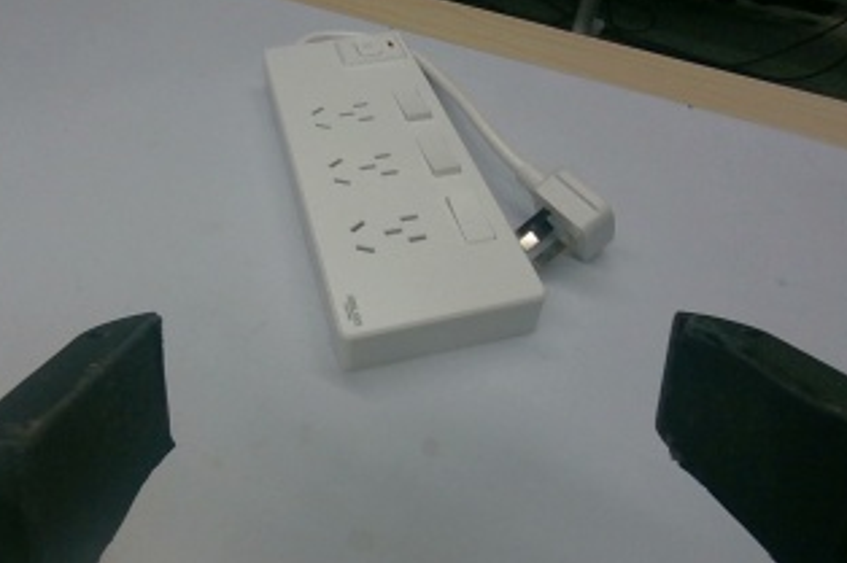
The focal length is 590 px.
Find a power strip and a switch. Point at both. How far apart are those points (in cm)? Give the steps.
Power strip: pixel (427, 276), depth ≈ 24.1 cm
Switch: pixel (443, 162), depth ≈ 28.1 cm
Difference in the image plane ≈ 5.8 cm
Depth difference = 28.1 - 24.1 = 4.0 cm
Straight-line distance = √(difference in the image plane² + depth difference²) = √(5.8² + 4.0²) = 7.0 cm
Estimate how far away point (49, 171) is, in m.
0.321
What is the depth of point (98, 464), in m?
0.074
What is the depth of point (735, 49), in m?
1.642
